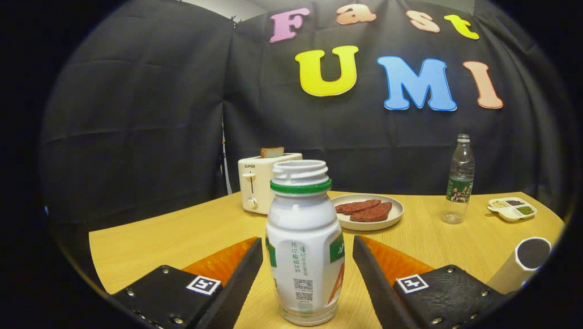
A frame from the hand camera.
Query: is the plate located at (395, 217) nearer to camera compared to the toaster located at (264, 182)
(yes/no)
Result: Yes
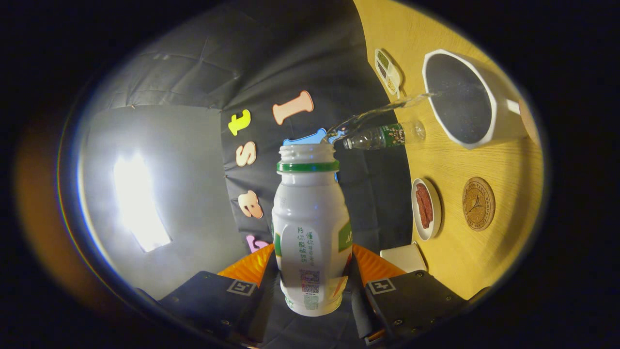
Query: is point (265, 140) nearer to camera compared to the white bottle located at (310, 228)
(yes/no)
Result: No
